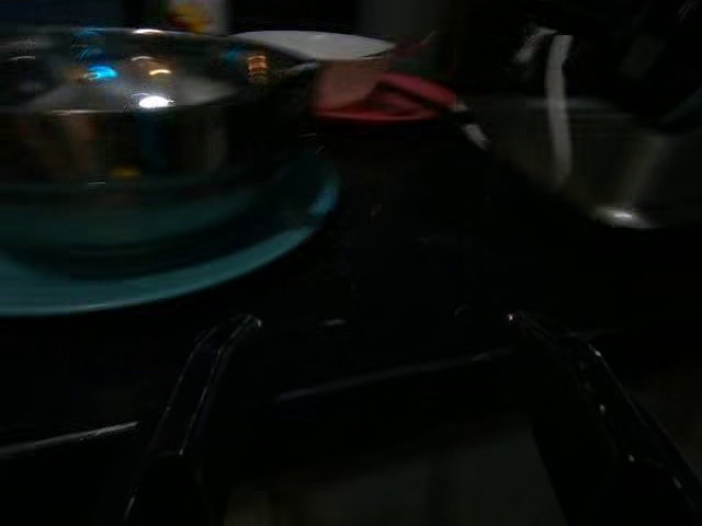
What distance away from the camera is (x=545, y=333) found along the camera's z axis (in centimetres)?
9.1

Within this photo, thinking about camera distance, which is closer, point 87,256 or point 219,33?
point 87,256

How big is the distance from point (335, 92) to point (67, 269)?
0.892ft

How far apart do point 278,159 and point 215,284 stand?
0.179ft

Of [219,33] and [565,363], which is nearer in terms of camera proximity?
[565,363]

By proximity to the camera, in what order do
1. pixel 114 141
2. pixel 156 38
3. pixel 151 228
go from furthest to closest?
1. pixel 156 38
2. pixel 151 228
3. pixel 114 141

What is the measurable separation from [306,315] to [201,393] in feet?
0.346

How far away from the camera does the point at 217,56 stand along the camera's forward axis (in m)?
0.242

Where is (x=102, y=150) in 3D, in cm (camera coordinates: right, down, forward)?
(-7.8, -3.3, 13.3)

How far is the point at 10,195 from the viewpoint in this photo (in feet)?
0.464

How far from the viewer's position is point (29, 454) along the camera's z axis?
0.399 feet

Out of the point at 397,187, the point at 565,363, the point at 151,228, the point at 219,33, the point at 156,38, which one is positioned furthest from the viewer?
the point at 219,33

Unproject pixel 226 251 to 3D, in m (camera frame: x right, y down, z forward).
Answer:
(-0.056, -0.003, 0.187)

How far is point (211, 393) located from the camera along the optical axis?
0.242 ft

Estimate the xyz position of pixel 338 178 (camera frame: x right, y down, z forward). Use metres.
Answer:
(-0.012, -0.053, 0.292)

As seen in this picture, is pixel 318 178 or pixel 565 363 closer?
pixel 565 363

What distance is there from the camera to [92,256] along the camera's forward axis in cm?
16.8

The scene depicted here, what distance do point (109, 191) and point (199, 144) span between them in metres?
0.033

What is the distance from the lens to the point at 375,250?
0.222 m

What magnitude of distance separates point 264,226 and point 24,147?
0.314 feet

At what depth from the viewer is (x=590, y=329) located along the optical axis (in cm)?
18.2

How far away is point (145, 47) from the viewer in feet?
0.777

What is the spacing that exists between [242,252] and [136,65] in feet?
0.428
